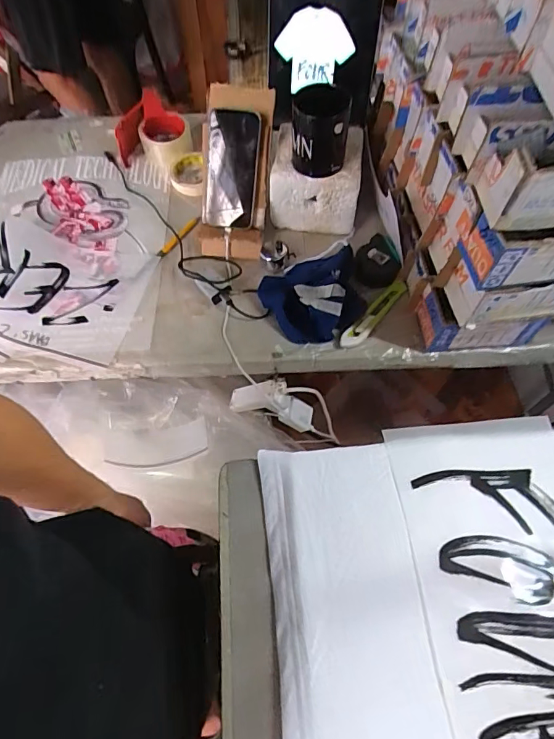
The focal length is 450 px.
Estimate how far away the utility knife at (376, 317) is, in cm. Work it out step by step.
Edge pixels: (405, 283), (343, 348)
Real size parallel to the image plane ≈ 13.6 cm
Size in pixels = √((405 - 343)² + (348 - 283)²) = 90 px
Depth = focal length × real size / size in pixels = 450 × 13.6 / 90 = 68.0 cm
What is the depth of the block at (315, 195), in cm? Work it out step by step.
Edge pixels: (290, 124), (291, 231)
Real size parallel to the image plane ≈ 18.1 cm
Size in pixels = √((291 - 290)² + (231 - 124)²) = 107 px
Depth = focal length × real size / size in pixels = 450 × 18.1 / 107 = 76.1 cm
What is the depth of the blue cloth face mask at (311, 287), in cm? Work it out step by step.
Edge pixels: (258, 297), (353, 254)
Real size parallel to the image plane ≈ 15.8 cm
Size in pixels = √((353 - 258)² + (297 - 254)²) = 104 px
Depth = focal length × real size / size in pixels = 450 × 15.8 / 104 = 68.4 cm
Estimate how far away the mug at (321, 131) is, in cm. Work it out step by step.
Edge pixels: (321, 84), (321, 178)
Real size parallel to the image plane ≈ 13.7 cm
Size in pixels = 178 - 84 = 94 px
Depth = focal length × real size / size in pixels = 450 × 13.7 / 94 = 65.6 cm
